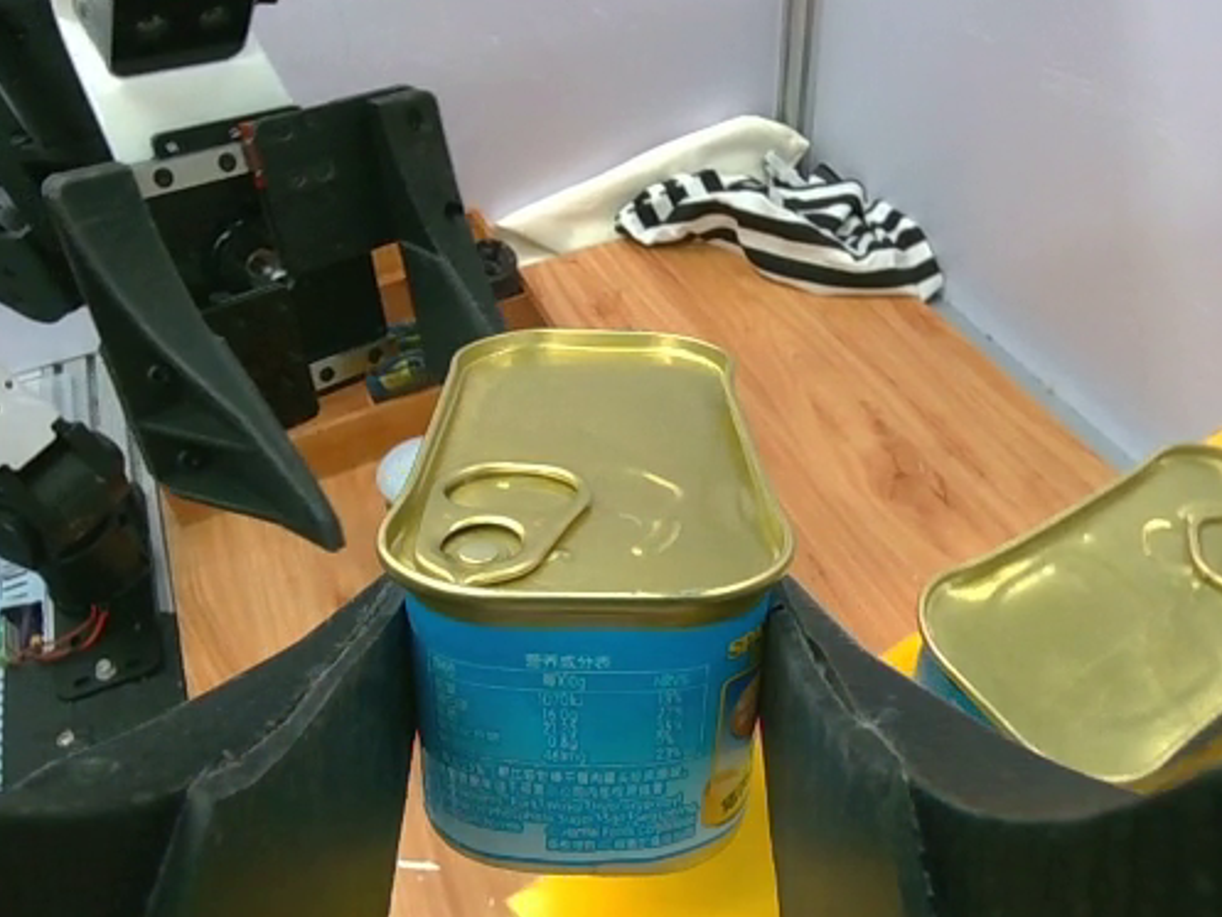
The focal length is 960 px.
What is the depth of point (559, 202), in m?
1.00
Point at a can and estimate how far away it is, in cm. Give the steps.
Position in the image: (588, 542)
Edge pixels: (406, 601), (768, 601)
Size in pixels = 768 - 406 = 362 px
Actual size: about 4.7 cm
Depth = focal length * actual size / size in pixels = 960 * 4.7 / 362 = 12.5 cm
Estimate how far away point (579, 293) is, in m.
0.95
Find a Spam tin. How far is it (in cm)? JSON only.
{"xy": [1119, 640], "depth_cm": 19.5}
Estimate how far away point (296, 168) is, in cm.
30.4
